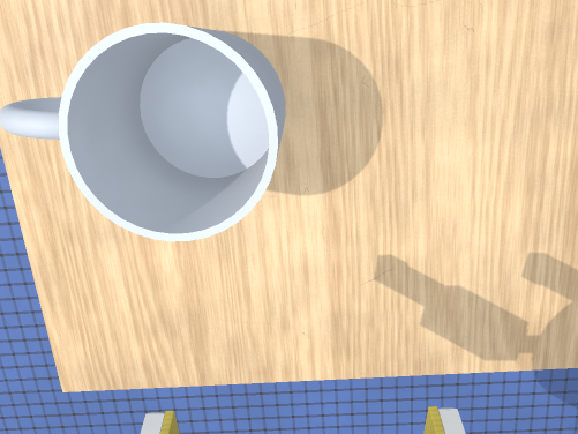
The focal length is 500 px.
So is the mug at (165, 128) further from the camera than 9.9 cm, would you say? True or false? Answer: true
Distance of the spot at (188, 328) from camera < 50 cm? True or false? Answer: true
Answer this for the image: the spot at (308, 177) closer to the camera than the spot at (49, 393)? True or false? Answer: true
i need the depth for the spot at (557, 410)
Measure in centimeters. Answer: 29.7
how far away is the spot at (447, 319) from the mug at (165, 128)
Measure in centimeters. Answer: 18.2
the depth at the spot at (470, 367) (centimeters)? Answer: 28.7
